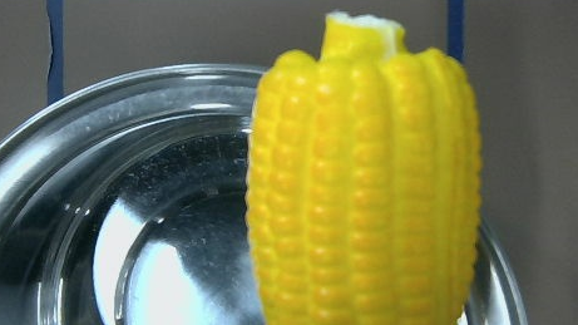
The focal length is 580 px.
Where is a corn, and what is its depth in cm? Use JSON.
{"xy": [364, 195], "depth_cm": 11.5}
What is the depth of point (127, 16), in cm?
34.9
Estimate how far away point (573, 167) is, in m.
0.35
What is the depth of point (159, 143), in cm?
27.8
